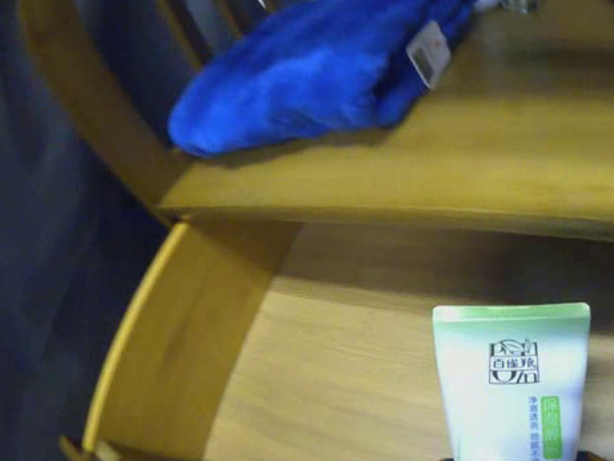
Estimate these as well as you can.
Which is closest to the camera between point x=545, y=449 and the folded blue towel seen at x=318, y=64?
point x=545, y=449
Point x=510, y=384 closer than point x=177, y=331?
yes
distance from camera to point x=572, y=129? [inches] Number only.
6.9
Is point x=544, y=392 further away from the camera than point x=497, y=160?
no
